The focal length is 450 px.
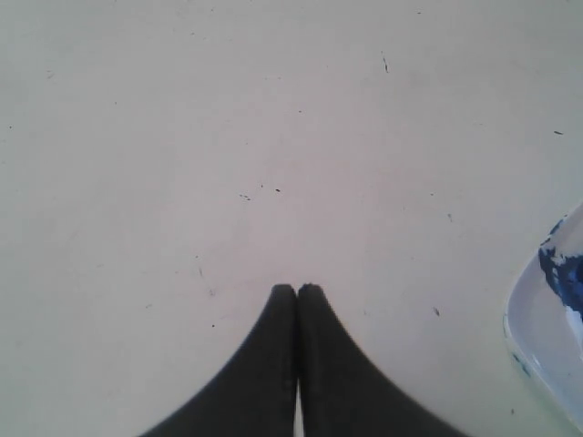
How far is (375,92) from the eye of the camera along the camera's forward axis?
403mm

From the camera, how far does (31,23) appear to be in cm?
46.3

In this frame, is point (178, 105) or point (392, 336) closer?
point (392, 336)

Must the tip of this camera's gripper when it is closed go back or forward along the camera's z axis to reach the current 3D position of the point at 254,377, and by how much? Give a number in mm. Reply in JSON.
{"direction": "back", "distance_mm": 45}

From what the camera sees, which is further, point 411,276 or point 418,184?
point 418,184

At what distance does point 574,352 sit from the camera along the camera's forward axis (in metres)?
0.22

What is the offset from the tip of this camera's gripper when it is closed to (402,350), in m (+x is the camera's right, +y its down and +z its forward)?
(0.055, 0.045, 0.109)

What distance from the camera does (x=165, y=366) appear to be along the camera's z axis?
0.733ft

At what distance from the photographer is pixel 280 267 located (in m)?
0.26

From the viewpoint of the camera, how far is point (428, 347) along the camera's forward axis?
9.06 inches

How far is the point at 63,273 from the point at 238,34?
0.31 meters

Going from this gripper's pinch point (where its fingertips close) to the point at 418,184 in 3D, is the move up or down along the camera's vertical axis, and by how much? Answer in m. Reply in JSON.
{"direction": "up", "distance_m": 0.042}

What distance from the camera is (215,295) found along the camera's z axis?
0.822ft

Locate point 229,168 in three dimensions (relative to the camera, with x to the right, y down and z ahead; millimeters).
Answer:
(-44, -21, 324)

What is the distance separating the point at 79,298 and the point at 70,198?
0.08 metres

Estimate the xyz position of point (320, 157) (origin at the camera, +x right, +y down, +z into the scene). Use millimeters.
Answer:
(23, -30, 336)

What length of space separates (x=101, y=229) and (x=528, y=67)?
1.346ft

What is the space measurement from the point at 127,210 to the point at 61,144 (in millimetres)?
92

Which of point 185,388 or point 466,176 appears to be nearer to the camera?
point 185,388

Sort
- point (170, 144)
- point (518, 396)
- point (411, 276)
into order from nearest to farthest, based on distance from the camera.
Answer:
point (518, 396), point (411, 276), point (170, 144)

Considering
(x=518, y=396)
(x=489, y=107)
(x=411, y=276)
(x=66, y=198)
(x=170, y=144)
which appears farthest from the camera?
(x=489, y=107)

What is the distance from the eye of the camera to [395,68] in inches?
16.98

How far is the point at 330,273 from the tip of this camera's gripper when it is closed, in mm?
144

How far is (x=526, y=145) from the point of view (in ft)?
1.16

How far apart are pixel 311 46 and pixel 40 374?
1.201 ft

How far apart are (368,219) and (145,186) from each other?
0.502 ft

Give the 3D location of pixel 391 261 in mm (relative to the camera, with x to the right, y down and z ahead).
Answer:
(61, 38, 268)
